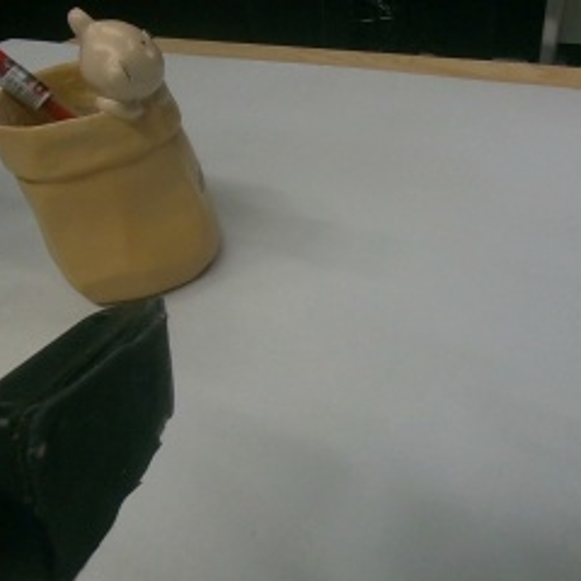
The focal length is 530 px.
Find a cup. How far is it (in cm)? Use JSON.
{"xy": [119, 206], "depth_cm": 19.6}
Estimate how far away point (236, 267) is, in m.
0.237
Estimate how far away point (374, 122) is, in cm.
34.0
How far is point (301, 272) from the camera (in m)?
0.230
